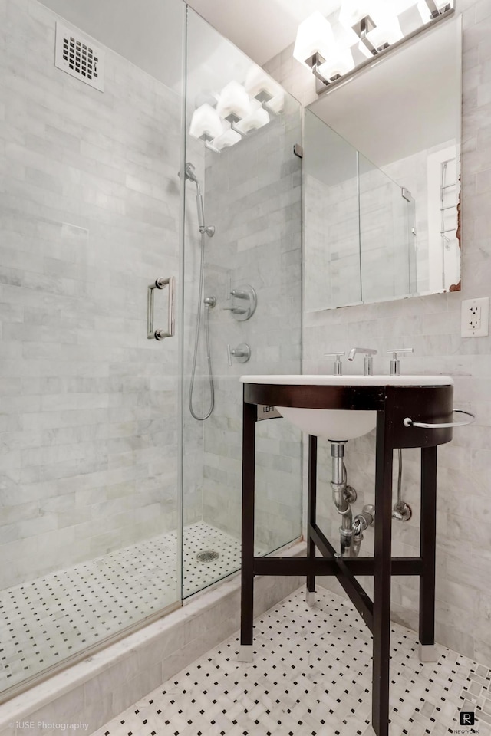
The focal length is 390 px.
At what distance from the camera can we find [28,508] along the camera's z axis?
1.53m

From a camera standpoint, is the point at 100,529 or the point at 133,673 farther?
the point at 100,529

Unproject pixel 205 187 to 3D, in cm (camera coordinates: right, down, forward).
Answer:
(-15, -68, 145)

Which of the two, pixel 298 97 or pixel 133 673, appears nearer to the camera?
pixel 133 673

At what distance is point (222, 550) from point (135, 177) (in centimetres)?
160

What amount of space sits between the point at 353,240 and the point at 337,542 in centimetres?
130

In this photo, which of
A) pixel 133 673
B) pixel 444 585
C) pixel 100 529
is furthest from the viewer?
pixel 100 529

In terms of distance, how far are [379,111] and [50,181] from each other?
1334mm

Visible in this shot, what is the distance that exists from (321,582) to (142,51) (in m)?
2.34

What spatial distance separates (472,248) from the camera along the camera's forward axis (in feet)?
4.15

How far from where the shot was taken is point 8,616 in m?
1.24

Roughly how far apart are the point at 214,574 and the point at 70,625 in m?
0.48

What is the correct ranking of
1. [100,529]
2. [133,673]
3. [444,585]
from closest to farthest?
1. [133,673]
2. [444,585]
3. [100,529]

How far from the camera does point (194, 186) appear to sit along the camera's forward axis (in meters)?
1.41

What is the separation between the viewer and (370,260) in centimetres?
155

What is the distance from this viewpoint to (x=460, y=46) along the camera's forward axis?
4.23 feet

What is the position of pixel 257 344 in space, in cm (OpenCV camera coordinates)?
(5, -10, 162)

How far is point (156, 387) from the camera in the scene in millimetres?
1650

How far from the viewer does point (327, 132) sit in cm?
172

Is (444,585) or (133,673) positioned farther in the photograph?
(444,585)

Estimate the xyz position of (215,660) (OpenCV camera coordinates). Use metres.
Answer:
(-0.10, 0.94, 1.24)

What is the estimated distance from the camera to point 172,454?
155cm

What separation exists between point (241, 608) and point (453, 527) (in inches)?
29.9
